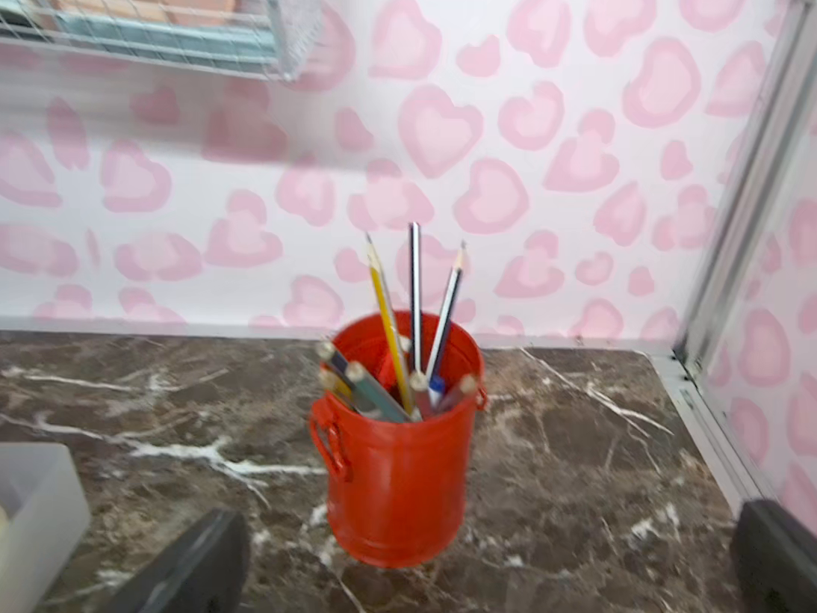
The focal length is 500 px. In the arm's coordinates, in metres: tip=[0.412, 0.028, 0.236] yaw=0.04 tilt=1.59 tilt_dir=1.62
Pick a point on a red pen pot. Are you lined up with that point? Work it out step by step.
Red pen pot: pixel (394, 466)
Where the gripper would land if lowered vertically: below the picture
Gap right in the picture ≈ -0.035 m
Gap up in the picture ≈ 0.131 m
Picture right, in the arm's axes = (cos(yaw), sin(yaw)) = (cos(0.04), sin(0.04)) = (0.999, 0.040)
Picture up, in the arm's axes = (-sin(yaw), cos(yaw)) = (-0.040, 0.999)
Move = gap right · picture right + gap up · picture up = -0.035 · (0.999, 0.040) + 0.131 · (-0.040, 0.999) = (-0.040, 0.129) m
Goal = tip + move = (0.412, 0.028) + (-0.040, 0.129) = (0.372, 0.157) m
Distance to move = √((-0.040)² + 0.129²) = 0.135 m
Lined up (within 0.02 m)? 0.135 ≥ 0.02, so no
